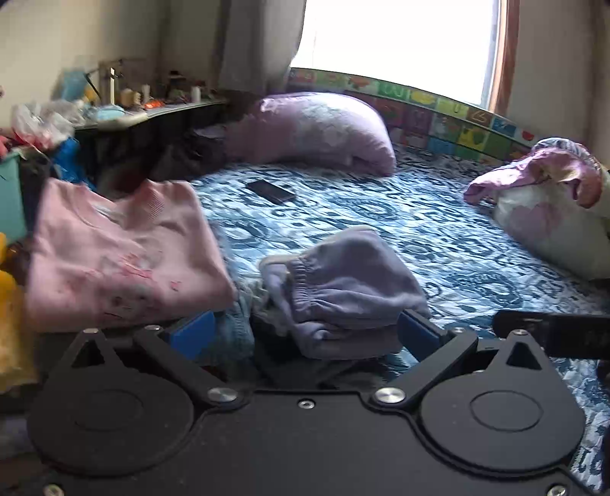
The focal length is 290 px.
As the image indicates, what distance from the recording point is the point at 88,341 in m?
0.071

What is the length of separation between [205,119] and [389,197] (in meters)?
1.235

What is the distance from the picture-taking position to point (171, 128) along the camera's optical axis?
1.579m

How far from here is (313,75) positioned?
1.392m

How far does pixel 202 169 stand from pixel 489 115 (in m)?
1.611

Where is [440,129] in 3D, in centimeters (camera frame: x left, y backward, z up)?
(-76.2, -139.9, 66.4)

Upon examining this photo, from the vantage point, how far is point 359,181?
1.021 meters

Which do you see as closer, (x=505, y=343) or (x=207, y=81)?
(x=505, y=343)

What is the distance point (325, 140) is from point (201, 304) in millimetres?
917

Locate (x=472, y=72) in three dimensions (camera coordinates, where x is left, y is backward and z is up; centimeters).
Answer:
(-98.7, -125.1, 103.5)

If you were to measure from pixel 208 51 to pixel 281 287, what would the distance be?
168.9 centimetres

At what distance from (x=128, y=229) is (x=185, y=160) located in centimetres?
129.6

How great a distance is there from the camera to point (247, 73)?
1.384m

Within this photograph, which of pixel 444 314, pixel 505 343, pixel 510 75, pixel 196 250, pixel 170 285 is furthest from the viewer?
pixel 510 75

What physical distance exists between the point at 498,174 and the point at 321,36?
1190 millimetres

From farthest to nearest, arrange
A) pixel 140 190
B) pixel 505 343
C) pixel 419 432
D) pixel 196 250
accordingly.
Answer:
pixel 140 190, pixel 196 250, pixel 505 343, pixel 419 432

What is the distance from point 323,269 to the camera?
1.154ft

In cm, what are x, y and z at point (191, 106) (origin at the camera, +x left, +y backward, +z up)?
(56.3, -118.9, 68.0)

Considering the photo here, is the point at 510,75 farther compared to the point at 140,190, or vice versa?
the point at 510,75

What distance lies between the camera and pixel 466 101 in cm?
133.6

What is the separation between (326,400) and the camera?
60 mm

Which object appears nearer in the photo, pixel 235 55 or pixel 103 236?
pixel 103 236

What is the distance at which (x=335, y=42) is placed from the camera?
1.305 metres
